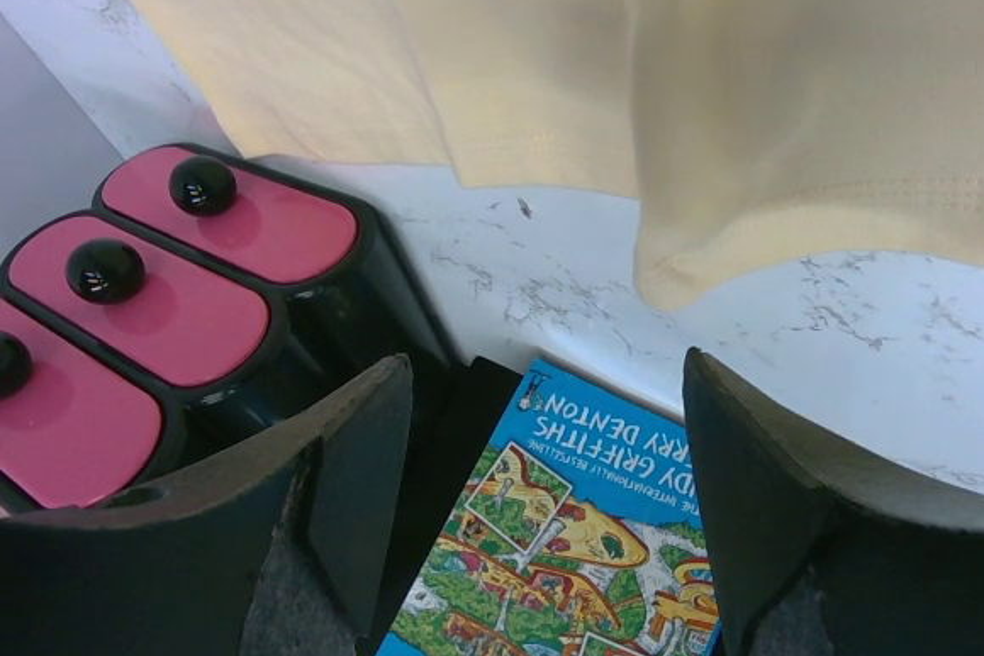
Operator: To sit in the horizontal centre of the image, should the yellow cloth near (808, 61) move right or left?
Options: left | right
Robot: left
Operator: Which 3D move takes the blue book near (564, 575) to the yellow cloth near (808, 61), stated as camera left/right, up/down and forward/back distances?
Options: left by 2.1 inches, up by 7.3 inches, back by 5.9 inches | right by 2.1 inches, up by 7.3 inches, back by 5.9 inches | right by 2.1 inches, down by 7.3 inches, back by 5.9 inches | left by 2.1 inches, down by 7.3 inches, back by 5.9 inches
Robot: right by 2.1 inches, up by 7.3 inches, back by 5.9 inches
